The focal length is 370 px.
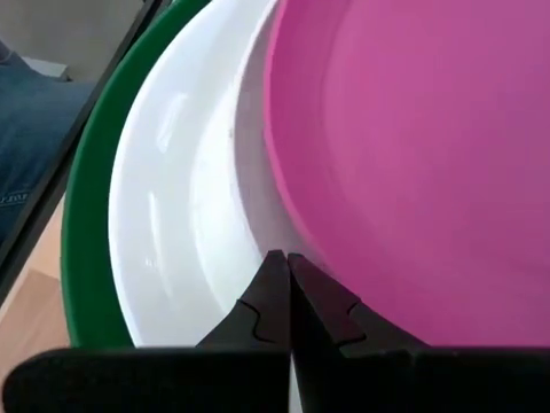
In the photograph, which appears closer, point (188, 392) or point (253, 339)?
point (188, 392)

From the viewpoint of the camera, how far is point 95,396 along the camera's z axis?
0.03m

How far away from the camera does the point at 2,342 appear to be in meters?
0.16

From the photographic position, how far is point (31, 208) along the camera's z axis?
188 millimetres

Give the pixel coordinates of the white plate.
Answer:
[182,218]

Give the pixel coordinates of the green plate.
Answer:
[95,184]

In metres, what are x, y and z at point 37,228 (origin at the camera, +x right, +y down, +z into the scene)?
(-0.122, 0.011, 0.183)

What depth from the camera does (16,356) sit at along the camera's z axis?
15.4 centimetres

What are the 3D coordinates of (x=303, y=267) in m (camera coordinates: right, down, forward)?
(0.007, 0.015, 0.094)

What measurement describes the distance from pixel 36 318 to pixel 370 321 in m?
0.16

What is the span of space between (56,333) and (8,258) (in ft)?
0.17

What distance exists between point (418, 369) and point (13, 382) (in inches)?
1.55

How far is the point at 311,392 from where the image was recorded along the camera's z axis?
0.254 ft

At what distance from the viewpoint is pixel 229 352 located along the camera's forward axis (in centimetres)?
3.5

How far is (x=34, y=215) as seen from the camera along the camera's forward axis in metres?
0.19

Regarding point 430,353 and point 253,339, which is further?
point 253,339

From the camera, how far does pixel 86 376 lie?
0.03 meters
